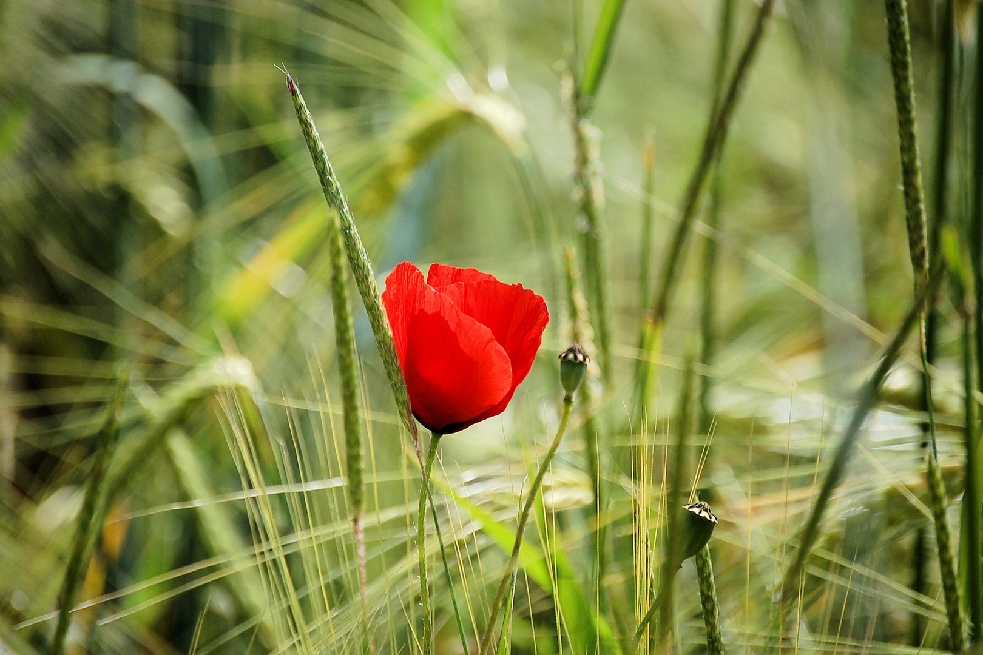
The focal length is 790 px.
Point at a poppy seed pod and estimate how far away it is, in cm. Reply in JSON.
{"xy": [697, 528], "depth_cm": 20.7}
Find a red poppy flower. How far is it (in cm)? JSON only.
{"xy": [461, 342], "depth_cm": 23.6}
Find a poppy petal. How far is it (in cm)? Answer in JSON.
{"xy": [452, 366], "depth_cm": 24.0}
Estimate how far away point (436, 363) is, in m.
0.24
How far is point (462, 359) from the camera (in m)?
0.24
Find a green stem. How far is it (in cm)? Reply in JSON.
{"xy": [348, 403], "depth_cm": 20.8}
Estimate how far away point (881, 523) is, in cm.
35.4
